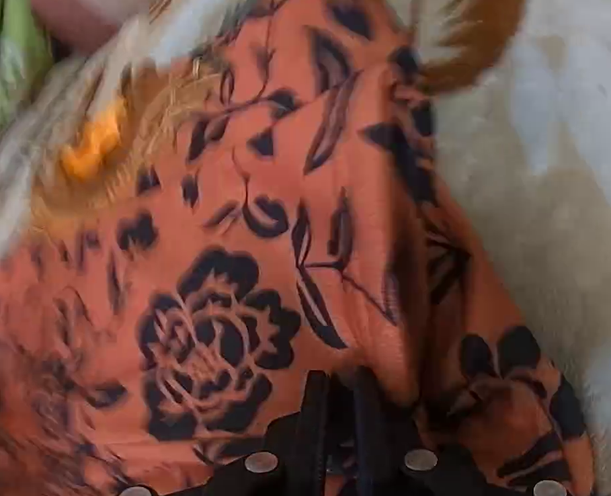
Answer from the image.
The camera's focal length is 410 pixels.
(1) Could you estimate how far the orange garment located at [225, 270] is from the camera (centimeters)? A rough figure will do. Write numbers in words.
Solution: Fourteen centimetres
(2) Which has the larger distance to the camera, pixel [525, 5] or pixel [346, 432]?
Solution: Pixel [525, 5]
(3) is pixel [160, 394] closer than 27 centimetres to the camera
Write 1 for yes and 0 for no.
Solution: 1
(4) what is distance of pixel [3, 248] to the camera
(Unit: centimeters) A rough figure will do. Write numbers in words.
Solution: Thirty-seven centimetres
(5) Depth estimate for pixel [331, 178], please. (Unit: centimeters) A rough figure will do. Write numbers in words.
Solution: Twelve centimetres
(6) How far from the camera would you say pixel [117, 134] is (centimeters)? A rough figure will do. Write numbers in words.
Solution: Twenty-six centimetres
